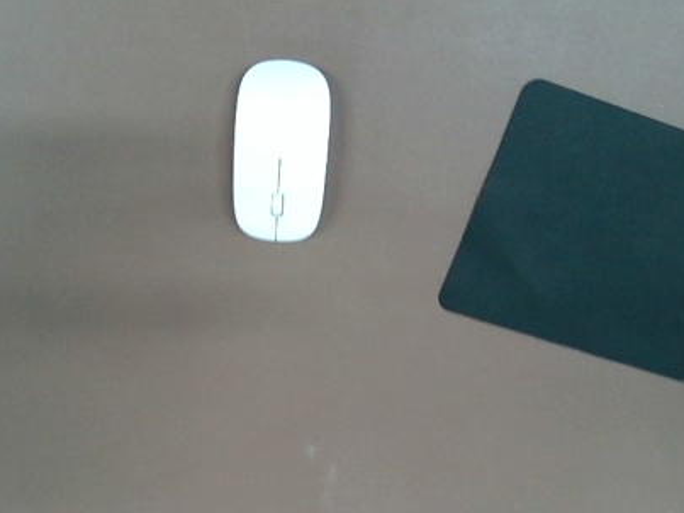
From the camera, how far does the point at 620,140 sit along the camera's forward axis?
0.44 meters

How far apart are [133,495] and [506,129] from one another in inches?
15.17

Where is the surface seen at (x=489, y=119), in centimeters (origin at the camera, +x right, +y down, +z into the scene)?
(9.3, -8.6, 43.1)

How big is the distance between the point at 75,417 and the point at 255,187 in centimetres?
22.6

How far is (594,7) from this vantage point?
0.42 m

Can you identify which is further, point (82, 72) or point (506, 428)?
point (506, 428)

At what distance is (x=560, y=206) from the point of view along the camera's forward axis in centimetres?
45.0

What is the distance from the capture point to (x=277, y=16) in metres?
0.41

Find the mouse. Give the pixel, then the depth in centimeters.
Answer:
(282, 174), 41.5 centimeters

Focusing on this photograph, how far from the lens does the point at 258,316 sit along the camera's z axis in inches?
18.14

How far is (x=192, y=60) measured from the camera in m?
0.41

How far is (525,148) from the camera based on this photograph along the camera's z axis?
0.44 meters

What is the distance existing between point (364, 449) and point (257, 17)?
313 mm

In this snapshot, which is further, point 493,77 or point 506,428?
point 506,428

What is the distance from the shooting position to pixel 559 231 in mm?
455

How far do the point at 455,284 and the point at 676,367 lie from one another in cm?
18.0

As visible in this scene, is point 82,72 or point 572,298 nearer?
point 82,72

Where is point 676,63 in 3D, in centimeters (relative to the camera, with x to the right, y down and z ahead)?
(20.7, -11.9, 42.9)
